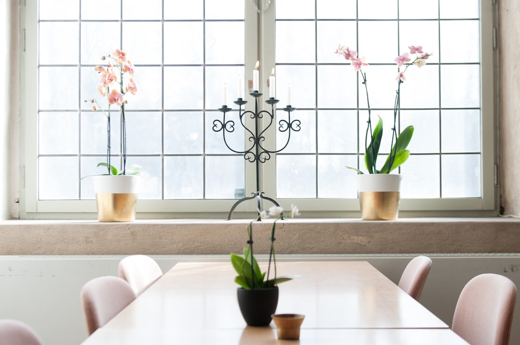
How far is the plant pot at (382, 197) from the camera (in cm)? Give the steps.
Edges: (379, 173), (379, 220)
Real span ≈ 27.1 cm
Span in the image = 220 - 173 = 47 px
Focal length ≈ 500 px
Distance from the camera = focal length · real span / span in the image = 500 · 27.1 / 47 = 288.3 cm
